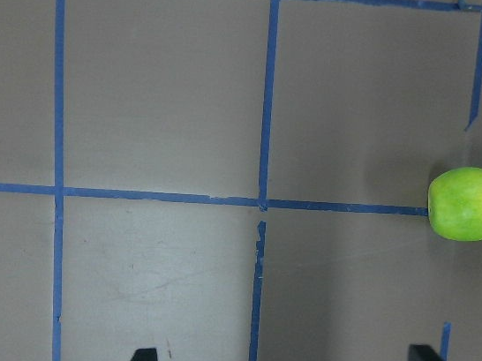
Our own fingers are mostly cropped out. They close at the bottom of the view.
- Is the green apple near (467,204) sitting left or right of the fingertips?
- right
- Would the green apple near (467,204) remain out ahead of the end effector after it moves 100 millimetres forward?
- yes
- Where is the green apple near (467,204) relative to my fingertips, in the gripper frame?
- 219 millimetres to the right; 30 millimetres up; 283 millimetres forward
